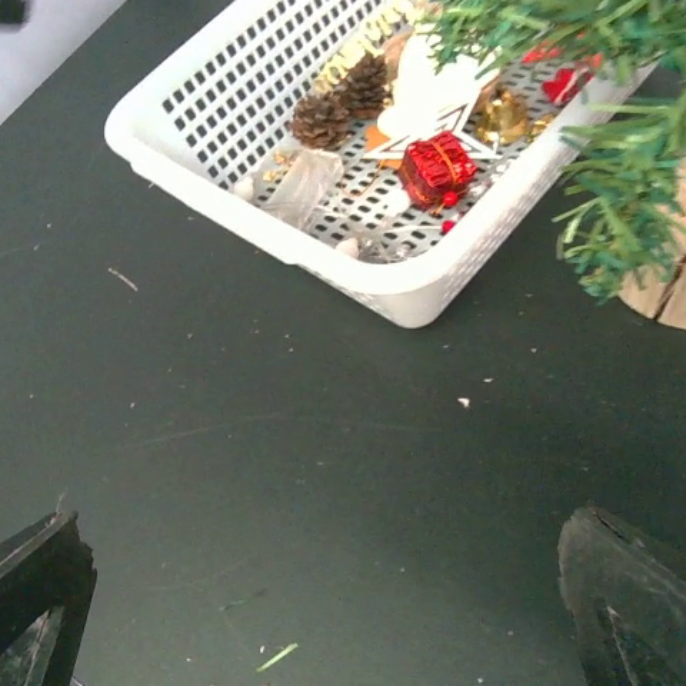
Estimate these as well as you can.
If the white basket at column 199, row 125 swapped spots with whatever lies at the centre of the frame, would the white basket at column 199, row 125 head left or right? Answer in JSON.
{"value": "right"}
Which side of the frame should the arm head for if it wants to touch the white basket at column 199, row 125: right or left? Answer in JSON.
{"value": "left"}
